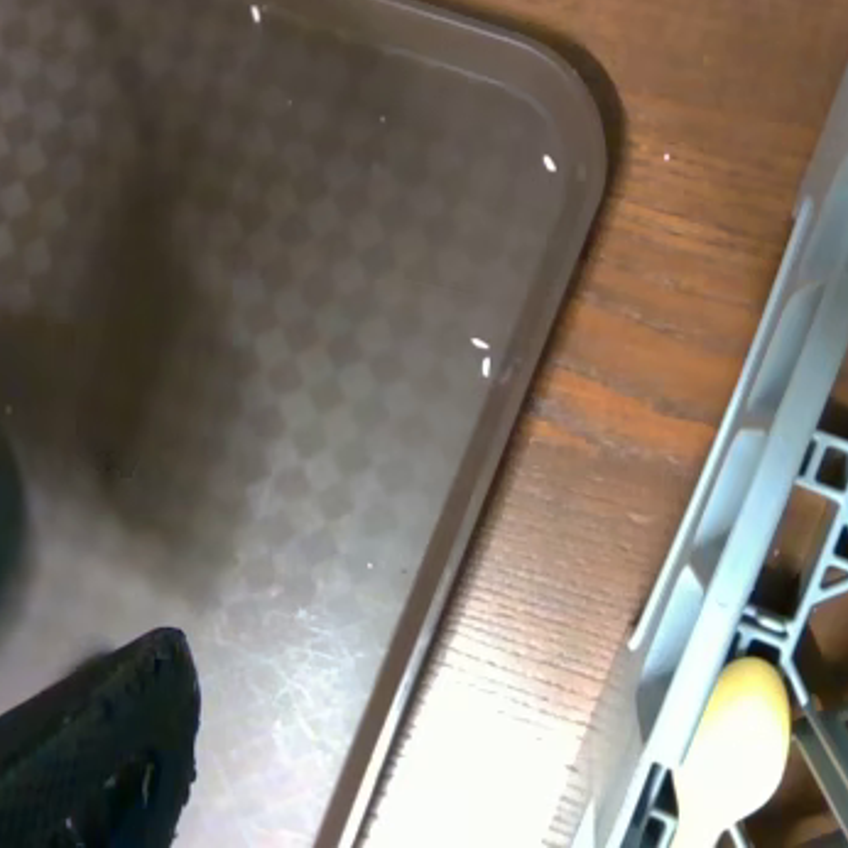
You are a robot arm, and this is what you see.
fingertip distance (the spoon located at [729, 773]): 17 centimetres
